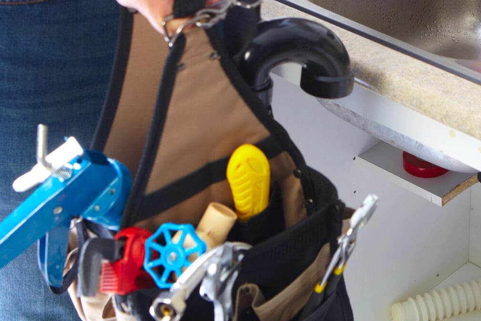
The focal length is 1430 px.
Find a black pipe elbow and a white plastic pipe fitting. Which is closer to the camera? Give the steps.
Black pipe elbow: at (300, 51), depth: about 132.4 cm
White plastic pipe fitting: at (467, 301), depth: about 208.0 cm
Compare the depths: 132.4 < 208.0
Answer: black pipe elbow
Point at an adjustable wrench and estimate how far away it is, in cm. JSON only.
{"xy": [206, 282], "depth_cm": 117.4}
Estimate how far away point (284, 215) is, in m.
1.29
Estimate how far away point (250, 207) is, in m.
1.26
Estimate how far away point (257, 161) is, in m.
1.26
